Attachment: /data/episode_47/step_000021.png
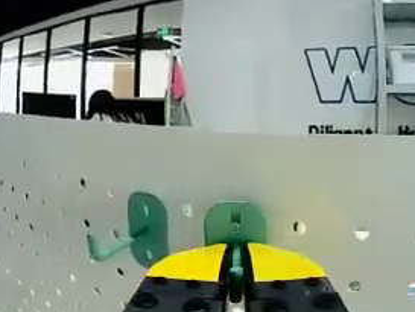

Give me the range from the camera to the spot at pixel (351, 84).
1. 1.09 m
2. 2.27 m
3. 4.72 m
2
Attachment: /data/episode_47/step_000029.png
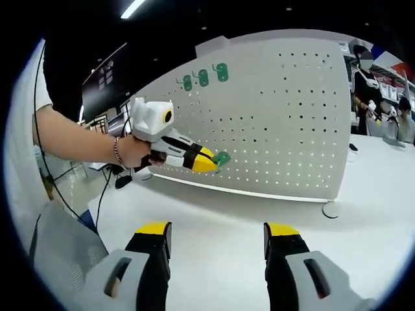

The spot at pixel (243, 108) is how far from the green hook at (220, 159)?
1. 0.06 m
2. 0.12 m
2
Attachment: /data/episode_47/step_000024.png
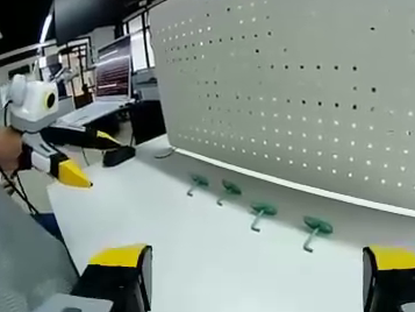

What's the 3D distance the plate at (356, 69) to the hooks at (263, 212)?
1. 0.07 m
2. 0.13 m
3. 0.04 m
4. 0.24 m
4
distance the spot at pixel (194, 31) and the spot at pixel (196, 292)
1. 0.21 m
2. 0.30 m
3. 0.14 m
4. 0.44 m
4
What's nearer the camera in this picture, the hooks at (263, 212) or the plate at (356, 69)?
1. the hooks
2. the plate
2
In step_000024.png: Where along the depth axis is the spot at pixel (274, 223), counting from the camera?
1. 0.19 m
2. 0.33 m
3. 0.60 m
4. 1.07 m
2
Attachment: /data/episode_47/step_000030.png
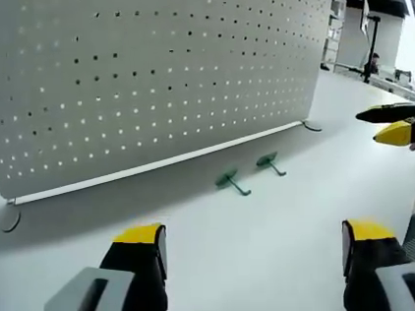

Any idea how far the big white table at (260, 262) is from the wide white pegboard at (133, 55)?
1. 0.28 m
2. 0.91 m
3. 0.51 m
1
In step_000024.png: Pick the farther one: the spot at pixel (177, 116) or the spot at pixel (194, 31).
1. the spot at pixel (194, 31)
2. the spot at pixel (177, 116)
2
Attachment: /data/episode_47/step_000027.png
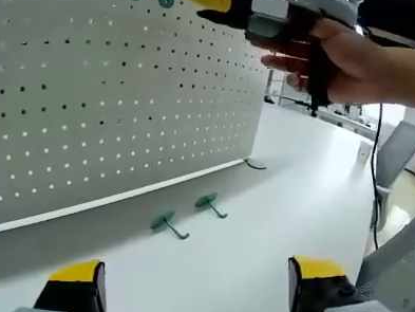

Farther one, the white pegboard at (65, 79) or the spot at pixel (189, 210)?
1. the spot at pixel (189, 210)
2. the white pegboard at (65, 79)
1
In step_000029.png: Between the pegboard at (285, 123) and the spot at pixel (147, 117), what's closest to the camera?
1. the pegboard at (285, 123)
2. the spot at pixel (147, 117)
2
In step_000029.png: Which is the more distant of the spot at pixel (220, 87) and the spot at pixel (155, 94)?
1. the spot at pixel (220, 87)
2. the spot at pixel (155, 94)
2
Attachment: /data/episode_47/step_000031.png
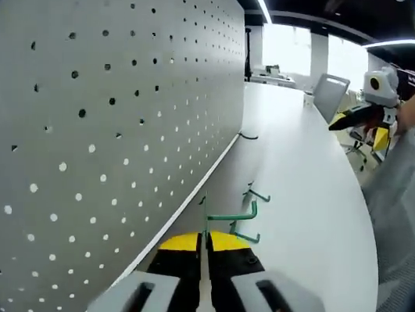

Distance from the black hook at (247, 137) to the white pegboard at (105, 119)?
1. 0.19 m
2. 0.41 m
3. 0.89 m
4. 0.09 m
2
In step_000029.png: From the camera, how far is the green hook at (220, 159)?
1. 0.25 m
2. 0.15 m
1
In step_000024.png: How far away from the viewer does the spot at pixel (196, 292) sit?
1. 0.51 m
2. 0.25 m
2
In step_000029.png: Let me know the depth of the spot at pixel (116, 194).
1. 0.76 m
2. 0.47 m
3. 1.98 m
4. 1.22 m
2
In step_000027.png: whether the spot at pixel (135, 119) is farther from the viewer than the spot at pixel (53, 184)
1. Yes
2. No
1
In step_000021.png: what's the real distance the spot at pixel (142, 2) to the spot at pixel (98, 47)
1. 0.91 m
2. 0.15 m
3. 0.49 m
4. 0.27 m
1
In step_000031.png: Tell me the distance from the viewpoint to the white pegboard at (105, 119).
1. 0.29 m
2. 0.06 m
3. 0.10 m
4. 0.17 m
3
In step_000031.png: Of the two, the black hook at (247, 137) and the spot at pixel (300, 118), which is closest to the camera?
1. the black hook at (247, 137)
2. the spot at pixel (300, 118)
1
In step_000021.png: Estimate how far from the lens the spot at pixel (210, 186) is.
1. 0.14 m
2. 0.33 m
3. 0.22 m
1
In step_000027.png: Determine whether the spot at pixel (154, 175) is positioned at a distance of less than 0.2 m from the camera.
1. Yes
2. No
2
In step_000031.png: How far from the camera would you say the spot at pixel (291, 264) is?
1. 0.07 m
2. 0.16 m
2
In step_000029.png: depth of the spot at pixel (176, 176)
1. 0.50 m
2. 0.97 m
1
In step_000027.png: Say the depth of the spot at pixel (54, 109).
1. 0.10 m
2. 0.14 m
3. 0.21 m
3
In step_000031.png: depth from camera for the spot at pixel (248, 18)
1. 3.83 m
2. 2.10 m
1
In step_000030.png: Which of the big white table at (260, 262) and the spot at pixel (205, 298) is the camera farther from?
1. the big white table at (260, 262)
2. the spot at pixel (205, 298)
1
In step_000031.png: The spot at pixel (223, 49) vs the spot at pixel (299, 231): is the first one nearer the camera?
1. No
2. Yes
1
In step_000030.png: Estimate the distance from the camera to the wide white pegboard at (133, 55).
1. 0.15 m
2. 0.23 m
2
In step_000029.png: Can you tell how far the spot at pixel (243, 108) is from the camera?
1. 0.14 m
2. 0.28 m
2
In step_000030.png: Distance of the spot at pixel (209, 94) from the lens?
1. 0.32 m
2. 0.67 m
1
